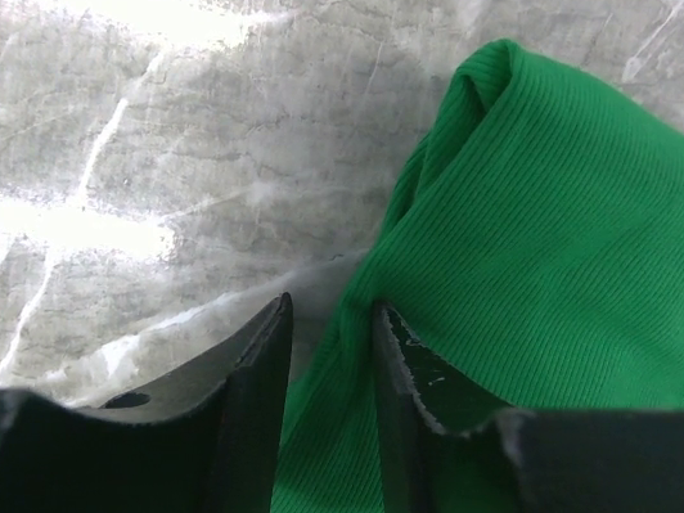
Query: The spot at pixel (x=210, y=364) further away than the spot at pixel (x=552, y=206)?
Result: no
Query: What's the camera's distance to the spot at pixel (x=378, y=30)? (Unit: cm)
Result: About 13 cm from the camera.
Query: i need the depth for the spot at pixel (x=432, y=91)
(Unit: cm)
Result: The depth is 14 cm.
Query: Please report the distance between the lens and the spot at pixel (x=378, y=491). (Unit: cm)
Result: Somewhere near 15 cm.
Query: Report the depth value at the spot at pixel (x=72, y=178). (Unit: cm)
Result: Close to 13 cm.
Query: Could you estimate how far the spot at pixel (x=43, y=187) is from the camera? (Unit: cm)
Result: Close to 13 cm.
